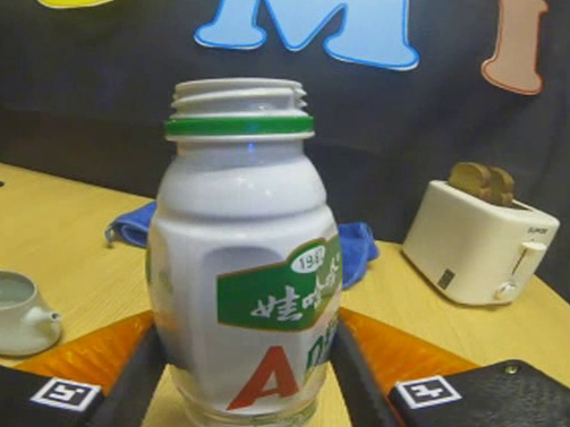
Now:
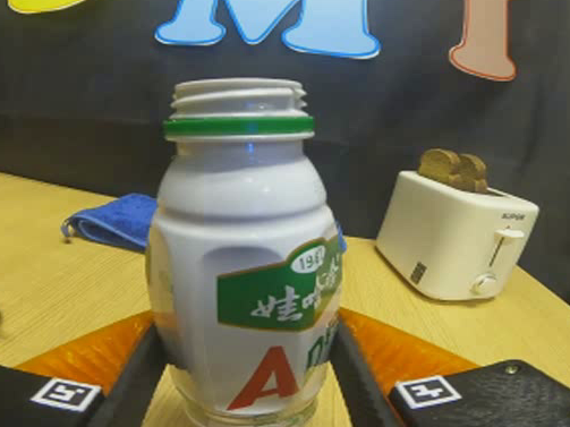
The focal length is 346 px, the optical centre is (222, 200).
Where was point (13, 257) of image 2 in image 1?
[61, 267]
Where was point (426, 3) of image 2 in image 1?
[463, 16]
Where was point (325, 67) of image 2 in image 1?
[364, 77]
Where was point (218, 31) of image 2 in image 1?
[259, 35]
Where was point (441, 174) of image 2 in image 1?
[471, 187]
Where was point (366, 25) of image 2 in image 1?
[406, 36]
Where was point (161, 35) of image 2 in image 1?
[201, 37]
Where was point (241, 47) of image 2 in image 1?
[282, 53]
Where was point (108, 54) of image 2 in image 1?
[144, 54]
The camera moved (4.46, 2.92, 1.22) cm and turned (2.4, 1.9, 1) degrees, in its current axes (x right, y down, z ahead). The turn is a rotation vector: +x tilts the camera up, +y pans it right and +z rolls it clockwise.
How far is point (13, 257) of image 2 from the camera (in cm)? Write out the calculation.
Same point in image 1: (61, 267)
Lens distortion: too large to triangulate
Estimated depth ≈ 32.2 cm
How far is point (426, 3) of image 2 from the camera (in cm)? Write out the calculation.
Same point in image 1: (463, 16)
Lens distortion: too large to triangulate
Estimated depth ≈ 38.9 cm
